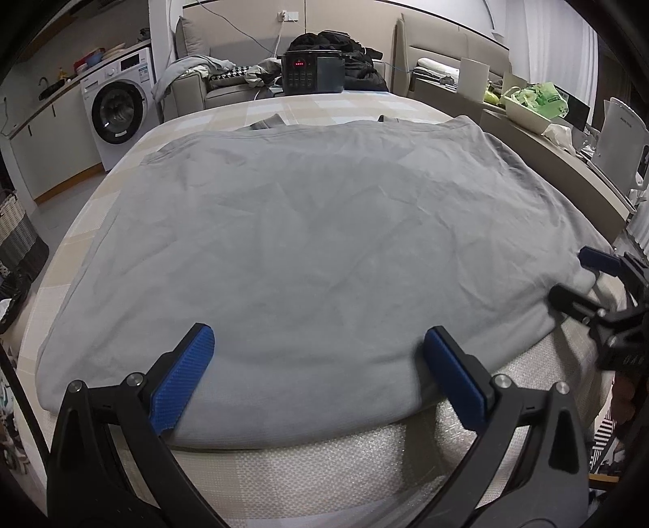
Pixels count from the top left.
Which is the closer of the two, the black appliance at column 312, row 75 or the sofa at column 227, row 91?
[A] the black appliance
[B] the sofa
A
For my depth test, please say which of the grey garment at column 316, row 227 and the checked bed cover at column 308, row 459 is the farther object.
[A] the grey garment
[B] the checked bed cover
A
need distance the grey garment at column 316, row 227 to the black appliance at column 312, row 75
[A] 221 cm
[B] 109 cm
B
